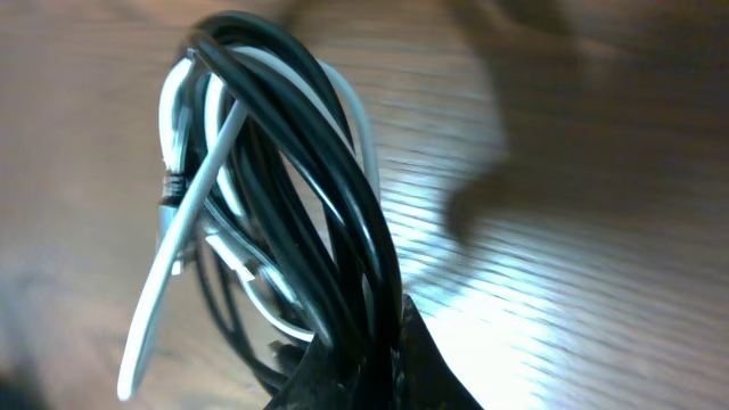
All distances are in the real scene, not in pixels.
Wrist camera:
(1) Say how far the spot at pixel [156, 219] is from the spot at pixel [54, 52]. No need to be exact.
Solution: 11 cm
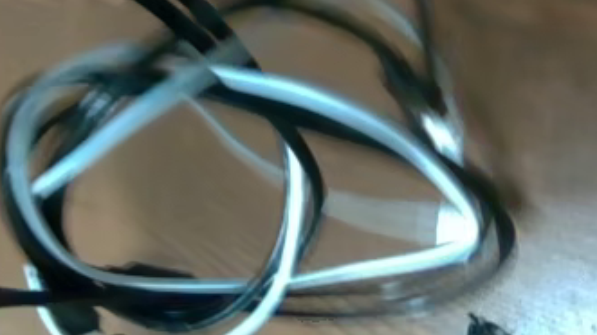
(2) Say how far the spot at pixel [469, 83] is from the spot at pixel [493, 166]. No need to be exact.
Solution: 4 cm
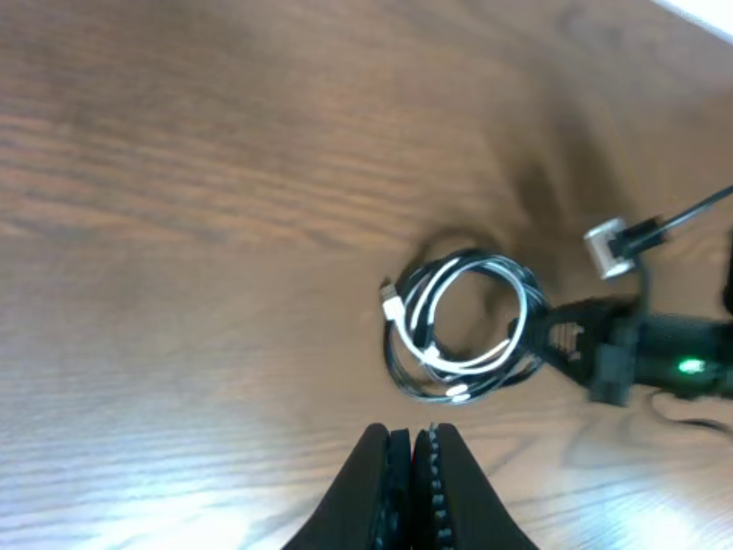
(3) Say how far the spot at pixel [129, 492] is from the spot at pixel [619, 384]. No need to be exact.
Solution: 33 cm
